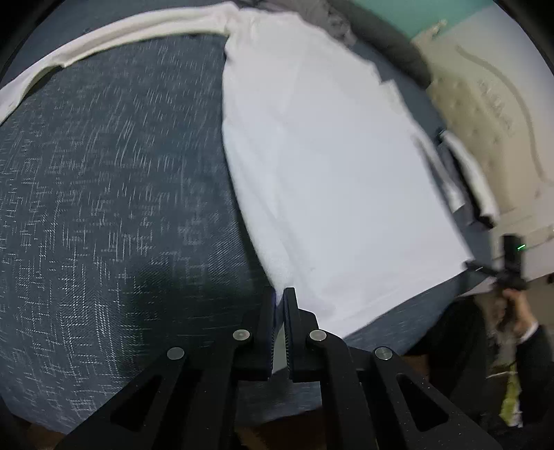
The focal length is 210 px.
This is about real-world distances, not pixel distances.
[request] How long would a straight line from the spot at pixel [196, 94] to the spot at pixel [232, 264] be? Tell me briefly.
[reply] Best guess: 6.0 inches.
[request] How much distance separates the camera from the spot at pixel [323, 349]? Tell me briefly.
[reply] Estimated at 2.6 inches.
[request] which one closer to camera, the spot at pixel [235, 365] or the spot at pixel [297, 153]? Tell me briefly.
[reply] The spot at pixel [235, 365] is nearer the lens.
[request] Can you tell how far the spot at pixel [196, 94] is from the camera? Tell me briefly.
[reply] Depth: 6.0 inches.
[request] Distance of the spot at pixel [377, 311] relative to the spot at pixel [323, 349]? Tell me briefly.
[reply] It comes to 5.7 inches.
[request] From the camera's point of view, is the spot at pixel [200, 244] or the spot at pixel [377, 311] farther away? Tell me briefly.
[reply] The spot at pixel [377, 311], I'd say.
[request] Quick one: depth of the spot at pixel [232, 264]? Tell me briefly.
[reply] Approximately 5.2 inches.
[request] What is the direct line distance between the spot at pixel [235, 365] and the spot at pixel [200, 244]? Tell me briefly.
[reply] About 3.2 inches, straight-line.
